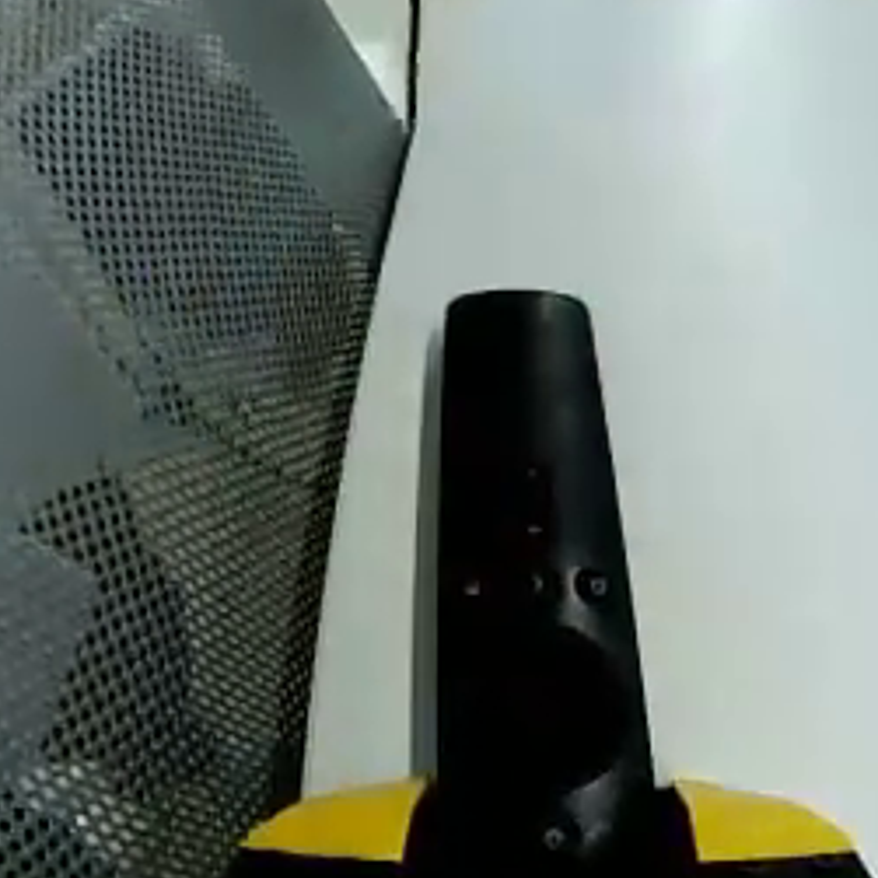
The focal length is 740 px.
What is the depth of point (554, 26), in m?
0.35
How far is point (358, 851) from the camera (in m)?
0.08
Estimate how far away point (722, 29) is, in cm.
35.8
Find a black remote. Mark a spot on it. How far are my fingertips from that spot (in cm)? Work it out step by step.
Where the fingertips would meet: pixel (612, 754), depth ≈ 12.8 cm
Black remote: pixel (543, 785), depth ≈ 11.4 cm
Forward = object depth - fingertip depth = 11.4 - 12.8 = -1.4 cm
Right of the fingertips ≈ -1.2 cm
Down from the fingertips ≈ 0.0 cm
Straight-line distance = sqrt(forward^2 + right^2 + down^2) = sqrt((-1.4)^2 + (-1.2)^2 + 0.0^2) = 1.8 cm
